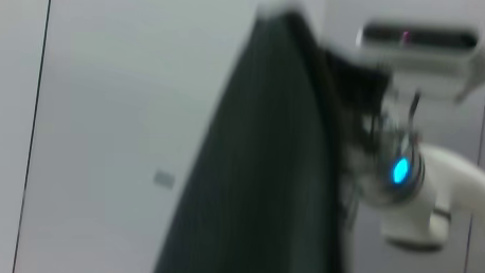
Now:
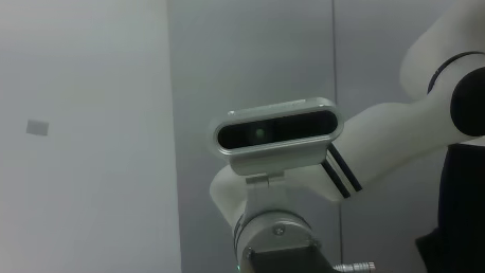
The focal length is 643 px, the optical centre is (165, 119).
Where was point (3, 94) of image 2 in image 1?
[138, 141]
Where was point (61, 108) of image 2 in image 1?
[191, 165]
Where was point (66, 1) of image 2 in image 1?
[216, 61]
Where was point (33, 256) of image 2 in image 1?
out of view
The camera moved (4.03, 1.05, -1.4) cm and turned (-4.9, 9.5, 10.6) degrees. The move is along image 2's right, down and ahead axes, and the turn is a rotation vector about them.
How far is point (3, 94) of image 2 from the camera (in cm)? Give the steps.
Same point in image 1: (138, 141)
Lens distortion: small
Without the rotation = (138, 141) rotated by (4.9, -9.5, -10.6) degrees = (29, 101)
Disparity in x = 29 - 3 = 26 px
Pixels from centre = 29 - 165 = -136 px
Depth = (focal length * move right - pixels from centre * move ahead) / disparity = (643 * 4.03 - (-136) * (-1.4)) / 26 = (2591.29 - 190.4) / 26 = 2400.89 / 26 = 92.3 cm
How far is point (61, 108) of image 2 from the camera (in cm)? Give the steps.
Same point in image 1: (191, 165)
Lens distortion: small
Without the rotation = (191, 165) rotated by (4.9, -9.5, -10.6) degrees = (88, 115)
Disparity in x = 88 - 61 = 27 px
Pixels from centre = 88 - 165 = -77 px
Depth = (focal length * move right - pixels from centre * move ahead) / disparity = (643 * 4.03 - (-77) * (-1.4)) / 27 = (2591.29 - 107.8) / 27 = 2483.49 / 27 = 92.0 cm
